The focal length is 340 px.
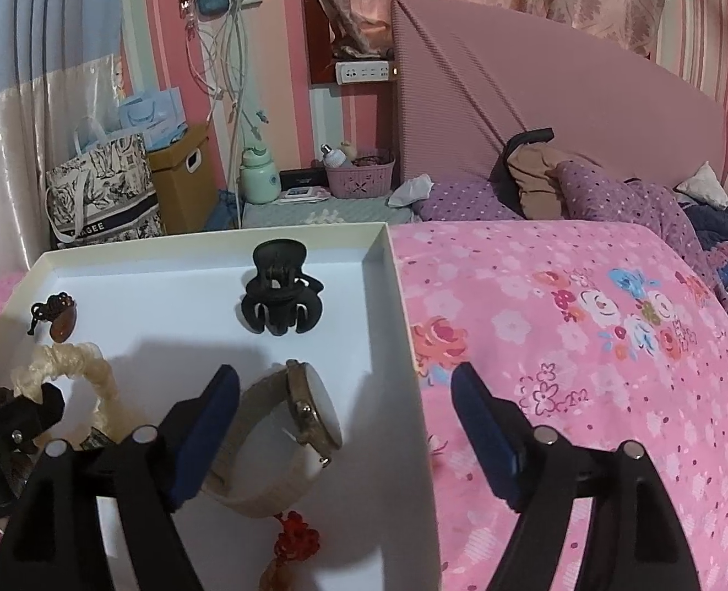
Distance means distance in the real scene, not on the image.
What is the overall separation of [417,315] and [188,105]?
3.159 ft

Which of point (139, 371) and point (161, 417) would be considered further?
point (139, 371)

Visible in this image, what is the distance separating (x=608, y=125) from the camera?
0.843 meters

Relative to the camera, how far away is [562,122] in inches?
32.65

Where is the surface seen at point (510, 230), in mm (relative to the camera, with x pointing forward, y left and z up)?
(283, -133, 57)

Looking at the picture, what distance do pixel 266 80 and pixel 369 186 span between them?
0.430 metres

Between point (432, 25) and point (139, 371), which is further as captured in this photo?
point (432, 25)

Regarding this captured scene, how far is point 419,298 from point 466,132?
0.784 m

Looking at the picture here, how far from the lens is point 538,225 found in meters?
0.297

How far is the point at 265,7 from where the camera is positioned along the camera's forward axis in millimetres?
628

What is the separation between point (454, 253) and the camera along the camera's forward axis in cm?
25.5

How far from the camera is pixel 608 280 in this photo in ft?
0.757

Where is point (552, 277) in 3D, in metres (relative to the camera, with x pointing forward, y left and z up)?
(0.230, -0.143, 0.012)

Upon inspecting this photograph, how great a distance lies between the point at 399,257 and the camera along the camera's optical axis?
257 mm

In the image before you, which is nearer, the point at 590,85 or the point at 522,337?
the point at 522,337

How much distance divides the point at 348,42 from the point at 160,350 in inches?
36.63

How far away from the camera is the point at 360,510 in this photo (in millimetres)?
135

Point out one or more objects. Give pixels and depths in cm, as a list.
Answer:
- pink floral bedspread (590, 354): 17.9 cm
- watch (287, 434): 16.2 cm
